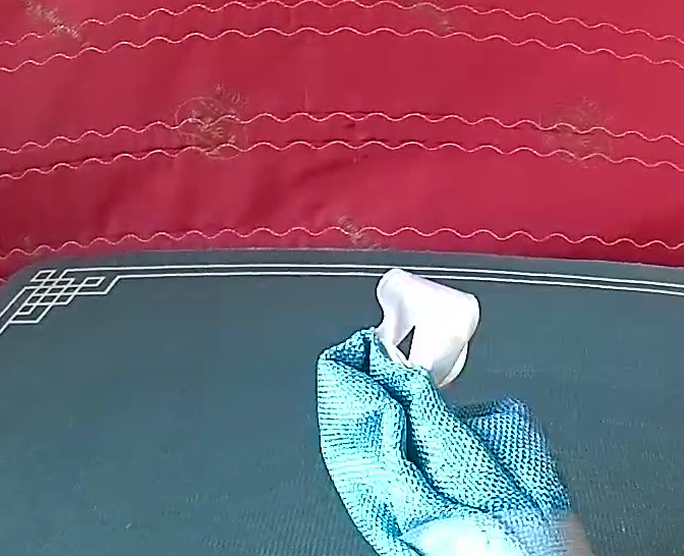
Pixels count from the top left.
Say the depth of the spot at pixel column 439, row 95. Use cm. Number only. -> 52.2
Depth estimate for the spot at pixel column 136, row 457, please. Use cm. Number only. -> 28.2
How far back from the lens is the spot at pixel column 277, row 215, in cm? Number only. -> 55.5
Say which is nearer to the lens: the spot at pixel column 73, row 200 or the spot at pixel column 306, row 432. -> spot at pixel column 306, row 432
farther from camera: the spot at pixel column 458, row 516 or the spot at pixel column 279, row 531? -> spot at pixel column 279, row 531
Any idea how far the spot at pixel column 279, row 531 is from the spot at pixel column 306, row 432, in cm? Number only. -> 6.0
